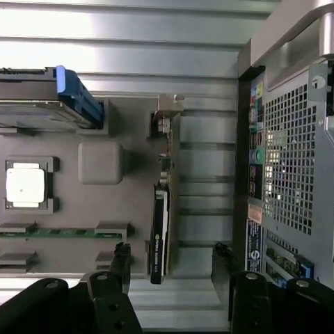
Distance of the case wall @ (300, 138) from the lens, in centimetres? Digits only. 21.4
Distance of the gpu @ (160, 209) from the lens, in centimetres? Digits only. 24.9
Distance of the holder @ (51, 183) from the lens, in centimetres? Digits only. 31.4
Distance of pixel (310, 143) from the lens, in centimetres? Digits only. 19.7
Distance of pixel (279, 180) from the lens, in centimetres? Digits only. 24.5
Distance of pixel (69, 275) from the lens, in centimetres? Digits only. 32.4
